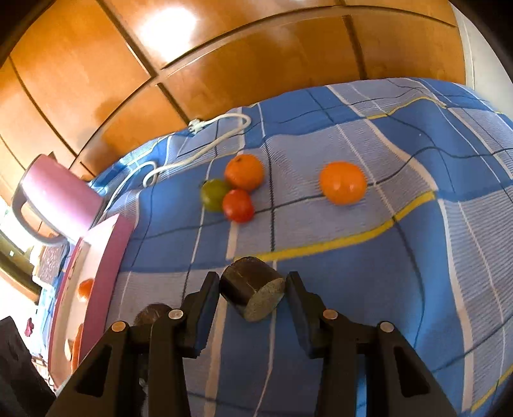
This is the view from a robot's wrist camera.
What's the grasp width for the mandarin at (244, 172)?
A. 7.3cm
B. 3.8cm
B

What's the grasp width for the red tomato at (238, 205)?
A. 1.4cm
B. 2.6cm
B

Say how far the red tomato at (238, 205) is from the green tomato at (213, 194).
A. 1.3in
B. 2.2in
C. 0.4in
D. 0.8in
A

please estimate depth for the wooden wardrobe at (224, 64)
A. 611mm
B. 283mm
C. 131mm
B

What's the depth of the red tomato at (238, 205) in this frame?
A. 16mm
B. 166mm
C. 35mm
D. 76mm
B

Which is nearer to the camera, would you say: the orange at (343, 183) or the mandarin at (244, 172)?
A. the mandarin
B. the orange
B

